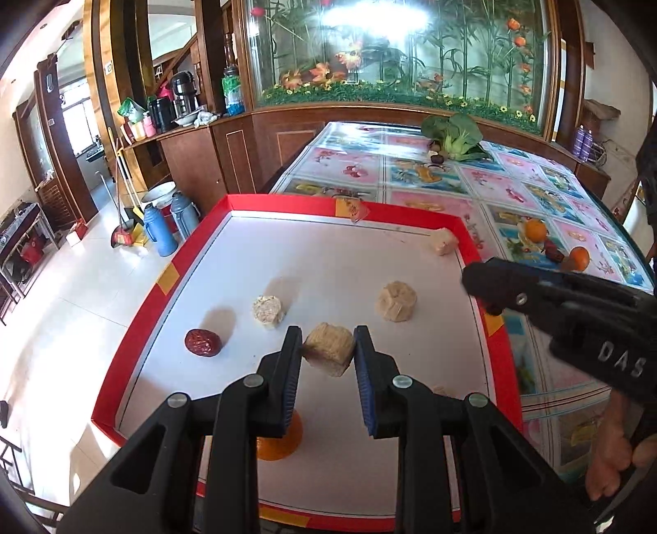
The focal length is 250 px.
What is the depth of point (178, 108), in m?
1.128
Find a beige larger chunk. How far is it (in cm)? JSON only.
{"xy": [396, 306], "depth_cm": 16.7}
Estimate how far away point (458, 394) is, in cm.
13.2
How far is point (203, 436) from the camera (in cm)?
6.4
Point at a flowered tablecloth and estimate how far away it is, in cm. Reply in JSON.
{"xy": [410, 172], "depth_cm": 37.2}
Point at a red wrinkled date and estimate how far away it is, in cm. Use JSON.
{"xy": [202, 342], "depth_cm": 14.3}
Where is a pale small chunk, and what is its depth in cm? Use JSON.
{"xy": [268, 310], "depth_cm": 16.3}
